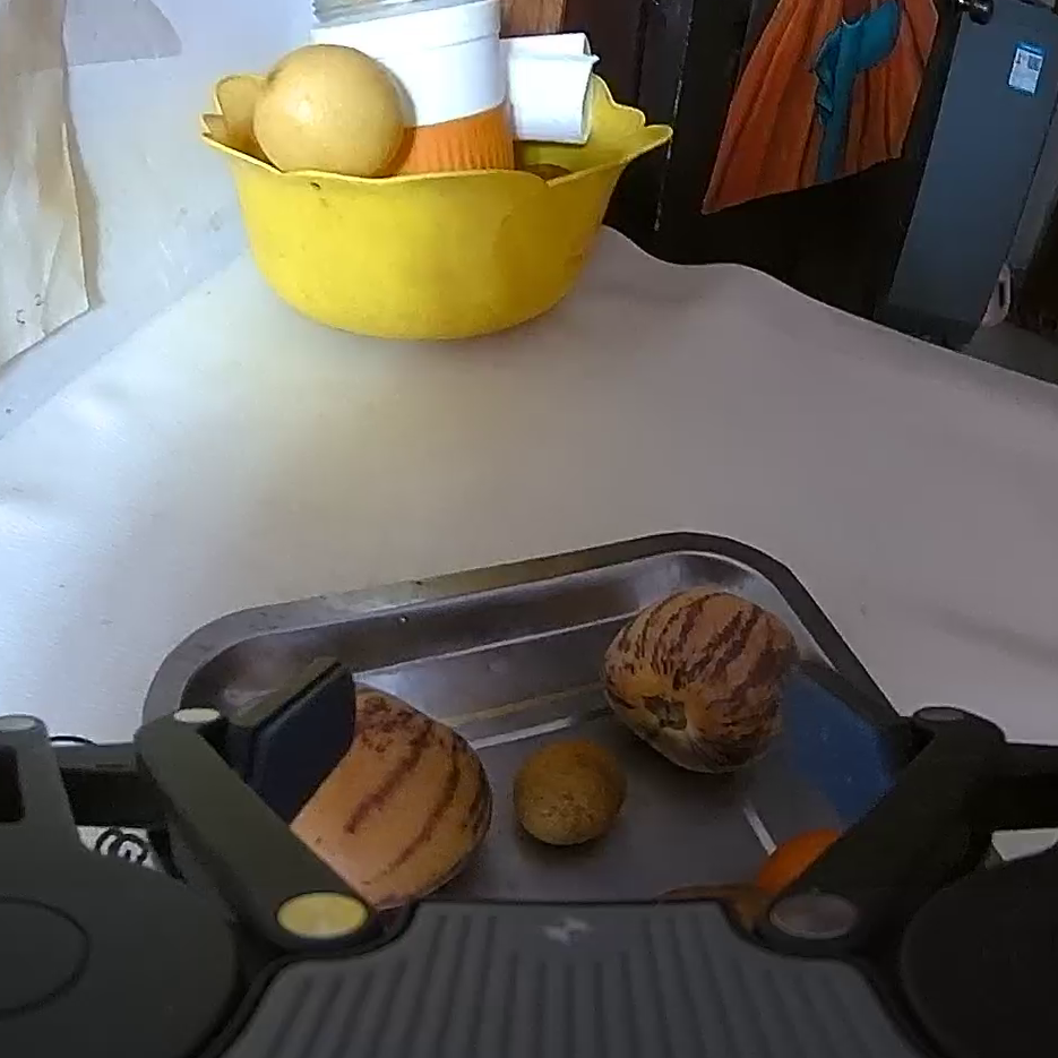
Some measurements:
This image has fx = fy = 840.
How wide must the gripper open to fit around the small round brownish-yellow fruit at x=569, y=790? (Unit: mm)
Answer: 28
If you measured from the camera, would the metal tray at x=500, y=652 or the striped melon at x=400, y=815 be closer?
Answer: striped melon
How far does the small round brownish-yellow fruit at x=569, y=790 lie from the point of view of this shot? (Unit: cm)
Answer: 19
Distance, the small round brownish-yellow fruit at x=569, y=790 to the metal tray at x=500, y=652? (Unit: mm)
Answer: 63
